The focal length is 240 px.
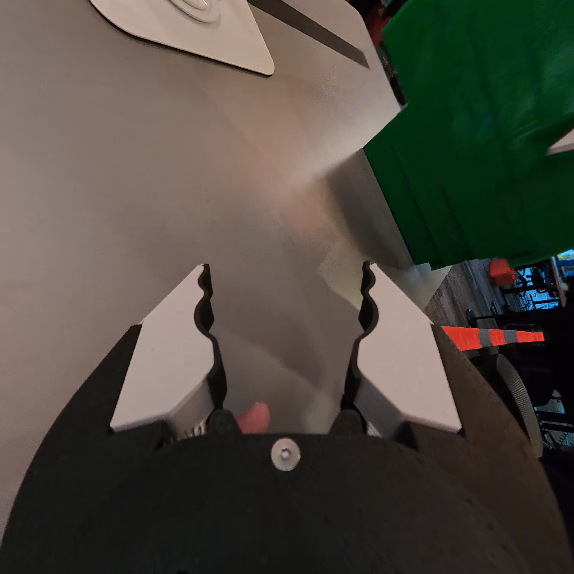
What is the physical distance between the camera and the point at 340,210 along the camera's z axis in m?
0.38

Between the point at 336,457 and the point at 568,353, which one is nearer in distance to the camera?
the point at 336,457

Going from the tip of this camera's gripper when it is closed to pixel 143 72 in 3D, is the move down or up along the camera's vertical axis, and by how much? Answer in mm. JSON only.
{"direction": "up", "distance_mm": 183}

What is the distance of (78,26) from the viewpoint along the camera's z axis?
197mm

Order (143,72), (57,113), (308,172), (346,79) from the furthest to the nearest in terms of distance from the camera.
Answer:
(346,79)
(308,172)
(143,72)
(57,113)

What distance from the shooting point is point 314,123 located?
392mm

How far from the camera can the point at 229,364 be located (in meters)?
0.21

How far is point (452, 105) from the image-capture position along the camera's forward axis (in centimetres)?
21.4

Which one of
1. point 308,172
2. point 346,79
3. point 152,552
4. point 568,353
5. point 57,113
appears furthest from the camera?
point 568,353

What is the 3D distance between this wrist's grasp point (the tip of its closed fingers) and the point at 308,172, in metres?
0.25

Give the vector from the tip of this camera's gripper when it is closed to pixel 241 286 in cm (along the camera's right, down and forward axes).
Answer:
(-4.5, 1.5, 8.4)

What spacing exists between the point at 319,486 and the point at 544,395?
2912 mm

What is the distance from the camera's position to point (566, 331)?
734 millimetres

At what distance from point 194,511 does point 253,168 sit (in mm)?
301

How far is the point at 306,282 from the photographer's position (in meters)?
0.29

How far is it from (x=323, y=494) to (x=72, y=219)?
213 mm

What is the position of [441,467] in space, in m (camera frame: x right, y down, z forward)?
(0.033, 0.038, 0.051)

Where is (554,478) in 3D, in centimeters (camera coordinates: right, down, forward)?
(32.6, 23.3, 29.3)

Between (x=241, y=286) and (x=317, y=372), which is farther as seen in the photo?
(x=317, y=372)

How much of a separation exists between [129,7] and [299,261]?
0.29 m

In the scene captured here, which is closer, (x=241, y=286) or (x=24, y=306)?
(x=24, y=306)

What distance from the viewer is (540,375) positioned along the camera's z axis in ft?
6.21

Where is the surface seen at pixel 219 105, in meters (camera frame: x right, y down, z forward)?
(-0.077, -0.206, 0.273)

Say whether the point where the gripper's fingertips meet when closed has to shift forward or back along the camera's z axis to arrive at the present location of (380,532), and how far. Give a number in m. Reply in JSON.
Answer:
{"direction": "back", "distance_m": 0.112}

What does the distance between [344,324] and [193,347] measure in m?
0.27

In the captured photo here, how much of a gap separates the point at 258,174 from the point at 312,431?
290 millimetres

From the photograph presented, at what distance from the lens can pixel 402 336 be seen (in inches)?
3.22
